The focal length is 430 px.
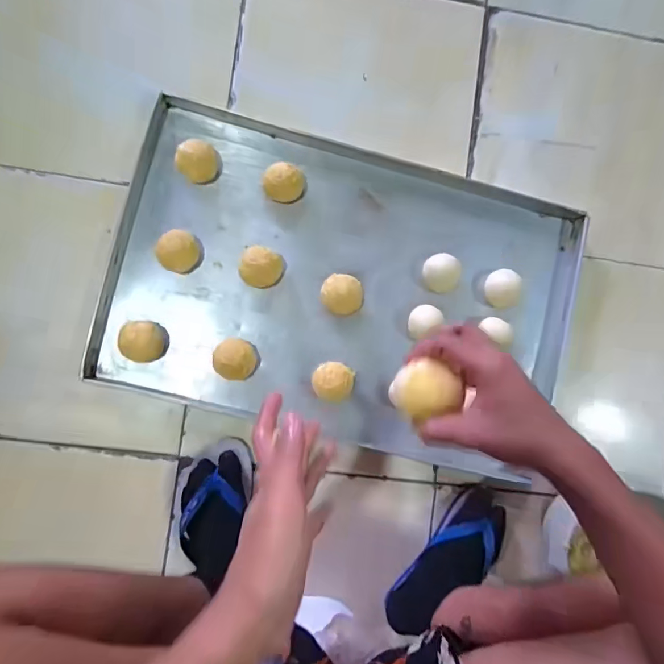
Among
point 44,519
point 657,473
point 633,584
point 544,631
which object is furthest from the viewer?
point 657,473

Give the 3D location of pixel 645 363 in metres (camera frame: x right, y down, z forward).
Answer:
(0.550, 0.055, 0.746)

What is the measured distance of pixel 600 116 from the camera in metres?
0.744

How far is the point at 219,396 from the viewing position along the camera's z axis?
66.4 centimetres

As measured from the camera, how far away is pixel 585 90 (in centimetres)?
72.2

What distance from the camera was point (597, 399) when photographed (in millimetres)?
764

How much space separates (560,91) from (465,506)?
70.5cm

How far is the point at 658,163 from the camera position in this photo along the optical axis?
749 millimetres

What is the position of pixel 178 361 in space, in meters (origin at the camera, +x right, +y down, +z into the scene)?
(-0.237, 0.046, 0.657)

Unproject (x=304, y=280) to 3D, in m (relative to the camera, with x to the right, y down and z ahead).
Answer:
(-0.043, -0.081, 0.670)

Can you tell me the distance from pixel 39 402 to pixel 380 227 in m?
0.574

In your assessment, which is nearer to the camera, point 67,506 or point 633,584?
point 633,584

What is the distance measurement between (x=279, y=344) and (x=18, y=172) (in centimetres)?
47.0

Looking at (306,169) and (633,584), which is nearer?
(633,584)

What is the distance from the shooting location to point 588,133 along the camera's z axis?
753 mm

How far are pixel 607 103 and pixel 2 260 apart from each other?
102.3 centimetres

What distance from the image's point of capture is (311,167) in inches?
25.95

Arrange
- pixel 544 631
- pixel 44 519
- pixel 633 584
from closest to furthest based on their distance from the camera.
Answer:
pixel 633 584, pixel 544 631, pixel 44 519

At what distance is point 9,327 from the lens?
0.640 metres

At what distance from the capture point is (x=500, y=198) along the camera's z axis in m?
0.674

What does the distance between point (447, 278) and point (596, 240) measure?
29.5 cm

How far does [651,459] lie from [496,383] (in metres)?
0.612
